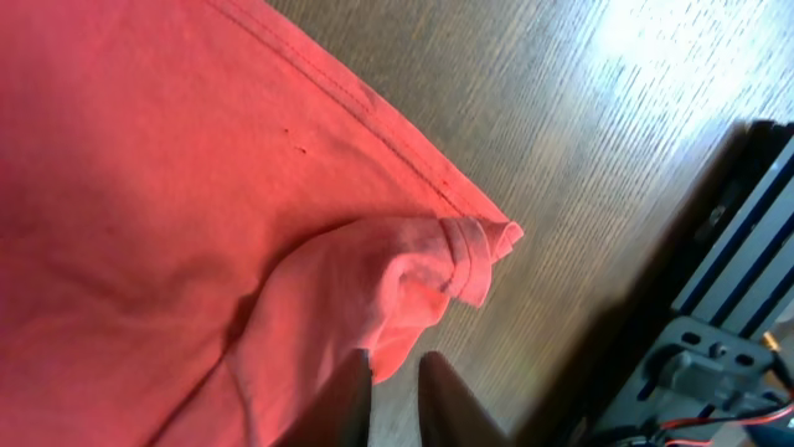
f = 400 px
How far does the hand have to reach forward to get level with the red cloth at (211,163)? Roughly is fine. I'd say 0.12 m.
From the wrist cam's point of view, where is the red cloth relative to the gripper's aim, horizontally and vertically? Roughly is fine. Shift it 0.09 m left and 0.02 m up.
